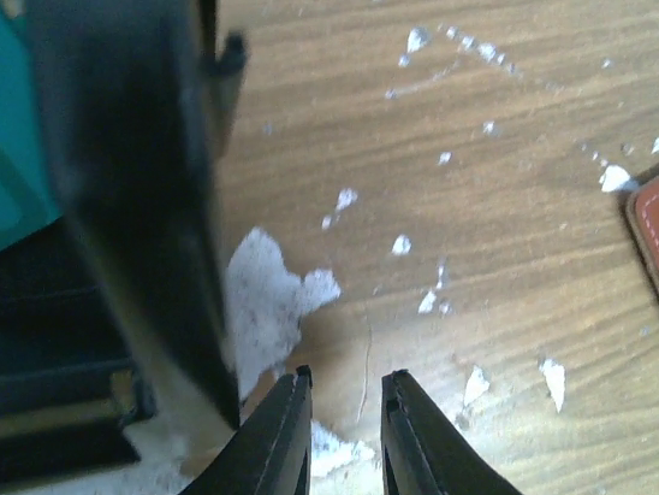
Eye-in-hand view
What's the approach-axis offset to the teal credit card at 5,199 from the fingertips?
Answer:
0.8 cm.
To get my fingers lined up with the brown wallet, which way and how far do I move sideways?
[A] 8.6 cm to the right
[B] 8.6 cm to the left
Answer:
[A]
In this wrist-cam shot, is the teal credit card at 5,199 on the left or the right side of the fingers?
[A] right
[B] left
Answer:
[B]
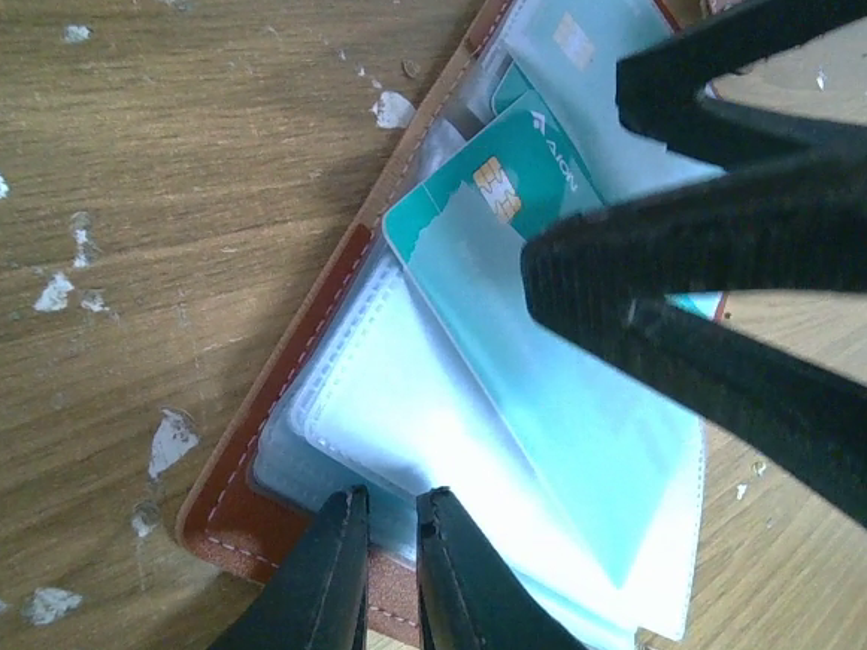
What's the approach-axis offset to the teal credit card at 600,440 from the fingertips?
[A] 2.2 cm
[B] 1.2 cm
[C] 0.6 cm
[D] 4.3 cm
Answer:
[A]
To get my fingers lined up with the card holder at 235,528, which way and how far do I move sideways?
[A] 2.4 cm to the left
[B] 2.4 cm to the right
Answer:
[A]
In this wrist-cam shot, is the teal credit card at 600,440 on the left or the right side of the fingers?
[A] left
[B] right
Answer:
[B]
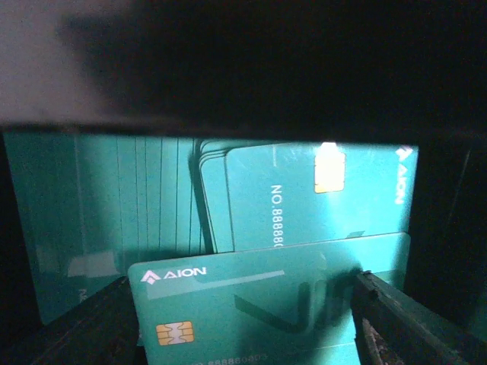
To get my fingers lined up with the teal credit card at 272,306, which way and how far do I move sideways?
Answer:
0.9 cm to the right.
